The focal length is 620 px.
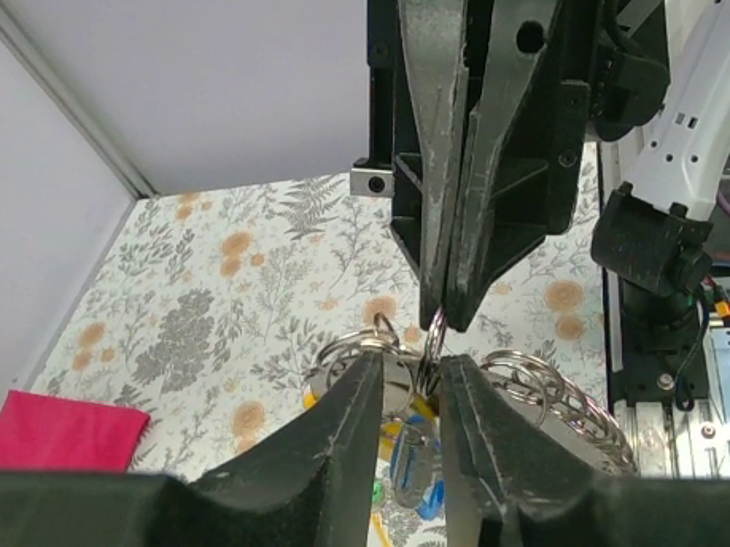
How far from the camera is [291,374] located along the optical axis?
68.2cm

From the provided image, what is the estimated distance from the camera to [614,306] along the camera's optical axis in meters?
0.592

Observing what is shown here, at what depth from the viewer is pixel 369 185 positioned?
22.1 cm

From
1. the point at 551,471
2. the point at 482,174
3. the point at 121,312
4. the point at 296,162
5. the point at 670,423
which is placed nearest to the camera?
the point at 551,471

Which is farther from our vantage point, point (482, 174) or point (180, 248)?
point (180, 248)

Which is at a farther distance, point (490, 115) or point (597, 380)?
point (597, 380)

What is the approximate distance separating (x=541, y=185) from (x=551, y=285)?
464 millimetres

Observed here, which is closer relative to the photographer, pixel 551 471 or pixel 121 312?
pixel 551 471

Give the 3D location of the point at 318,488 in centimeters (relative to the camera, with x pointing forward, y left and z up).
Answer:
(7.0, 0.5, -2.4)

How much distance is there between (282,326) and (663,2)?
1.769ft

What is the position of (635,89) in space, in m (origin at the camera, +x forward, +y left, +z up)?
(0.290, -0.131, 0.089)

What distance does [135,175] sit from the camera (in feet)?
3.391

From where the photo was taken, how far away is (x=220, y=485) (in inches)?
2.78

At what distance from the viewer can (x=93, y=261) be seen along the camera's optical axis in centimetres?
96.5

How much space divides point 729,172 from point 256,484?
2.468 ft

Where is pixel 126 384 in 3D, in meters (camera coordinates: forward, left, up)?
(0.763, 0.284, -0.133)

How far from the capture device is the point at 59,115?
3.070 ft

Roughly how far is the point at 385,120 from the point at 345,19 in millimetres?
600

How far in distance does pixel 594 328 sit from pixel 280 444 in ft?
1.814

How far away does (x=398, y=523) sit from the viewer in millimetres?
534

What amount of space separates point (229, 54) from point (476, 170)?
2.486 ft

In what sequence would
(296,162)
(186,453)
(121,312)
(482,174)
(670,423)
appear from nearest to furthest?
(482,174) → (670,423) → (186,453) → (121,312) → (296,162)

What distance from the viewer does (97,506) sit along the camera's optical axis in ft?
0.110
